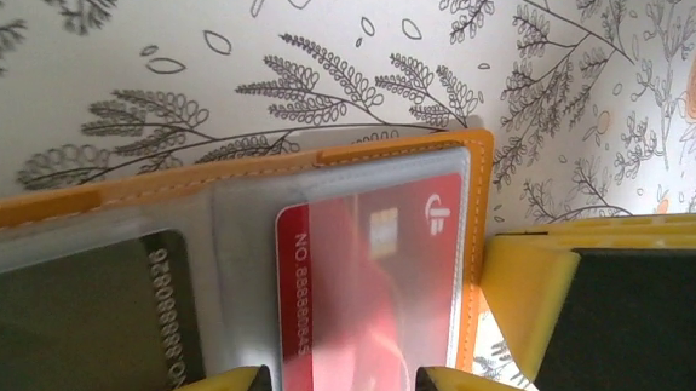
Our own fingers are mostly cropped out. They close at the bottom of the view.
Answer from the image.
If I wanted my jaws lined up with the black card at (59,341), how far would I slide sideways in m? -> left by 0.043
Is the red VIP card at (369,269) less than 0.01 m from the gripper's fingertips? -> No
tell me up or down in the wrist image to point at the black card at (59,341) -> up
